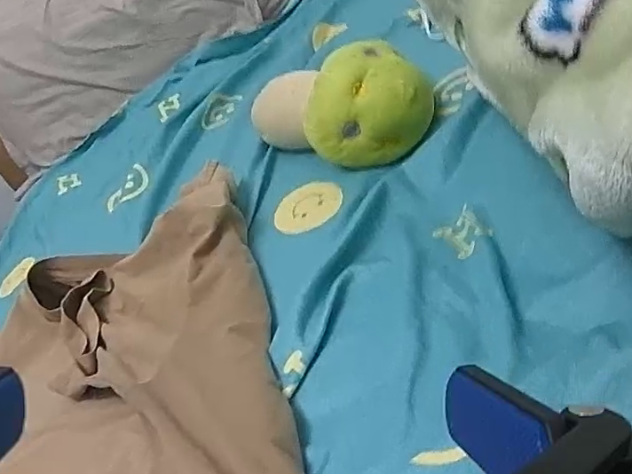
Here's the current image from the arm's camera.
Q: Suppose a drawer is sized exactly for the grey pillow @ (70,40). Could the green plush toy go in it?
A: yes
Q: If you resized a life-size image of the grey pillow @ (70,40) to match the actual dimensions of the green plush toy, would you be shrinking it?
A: yes
